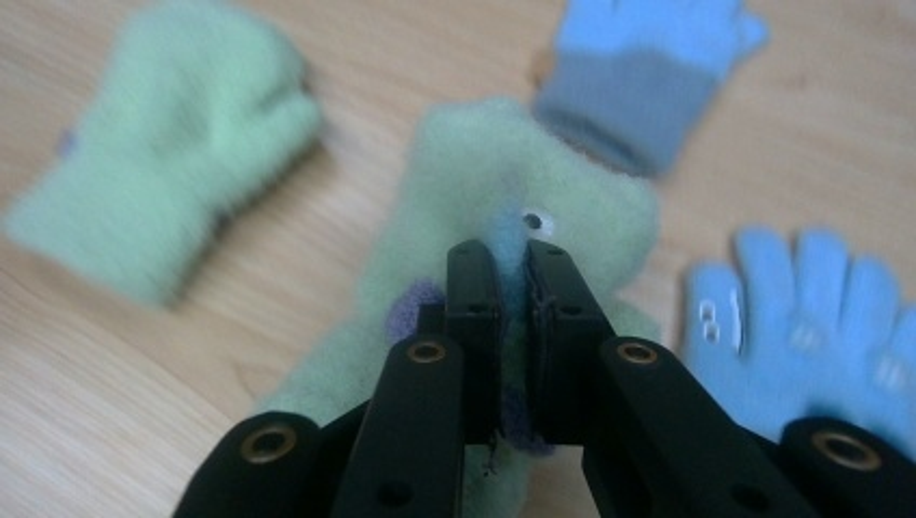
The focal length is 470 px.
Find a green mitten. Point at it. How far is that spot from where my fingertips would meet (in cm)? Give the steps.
Where the fingertips would meet: at (494, 286), depth: about 11.2 cm
Green mitten: at (201, 117), depth: about 16.0 cm
Ahead = object depth - fingertip depth = 16.0 - 11.2 = 4.8 cm
Right of the fingertips: about -9.7 cm
Down from the fingertips: about -5.5 cm
Straight-line distance = sqrt(ahead^2 + right^2 + down^2) = sqrt(4.8^2 + (-9.7)^2 + (-5.5)^2) = 12.1 cm
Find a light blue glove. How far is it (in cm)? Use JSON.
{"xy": [800, 339], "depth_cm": 15.2}
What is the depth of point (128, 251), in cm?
14.1
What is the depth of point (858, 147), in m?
0.198
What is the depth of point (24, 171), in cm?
16.8
